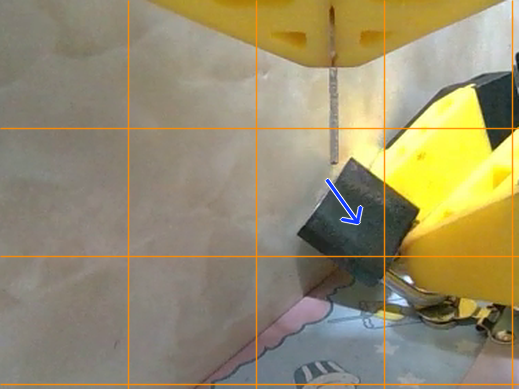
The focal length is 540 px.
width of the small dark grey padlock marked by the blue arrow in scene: 1.0in
